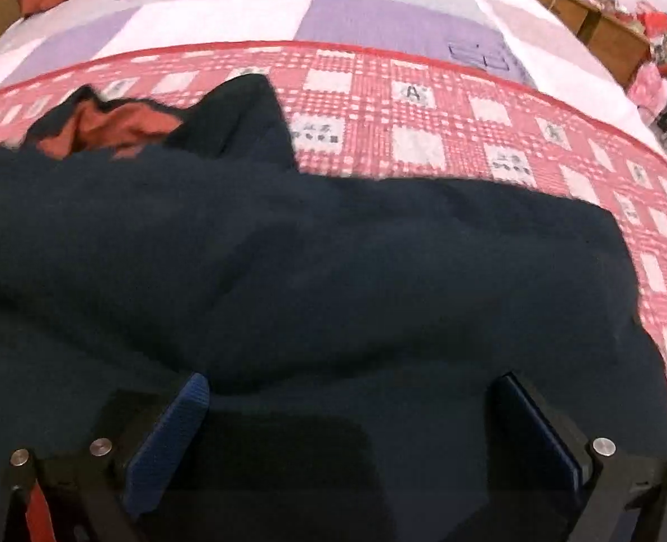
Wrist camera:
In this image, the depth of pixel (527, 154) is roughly 254 millimetres.
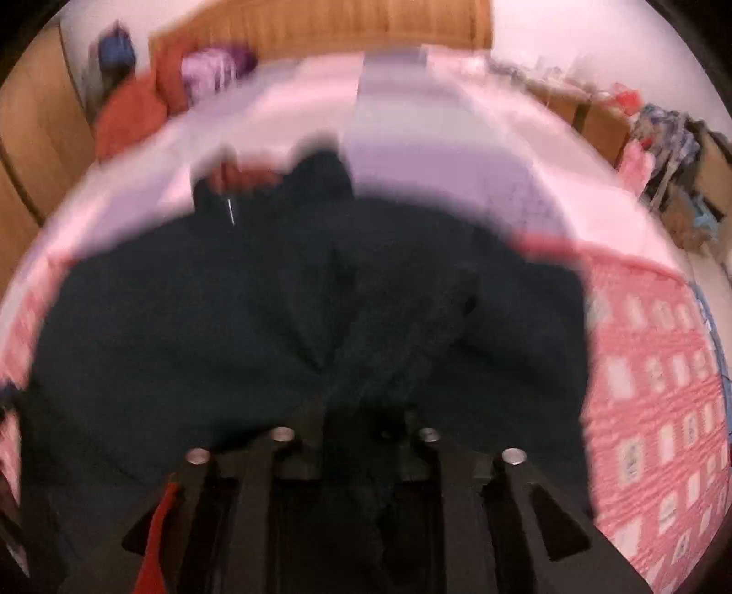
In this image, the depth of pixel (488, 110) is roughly 528 millimetres.
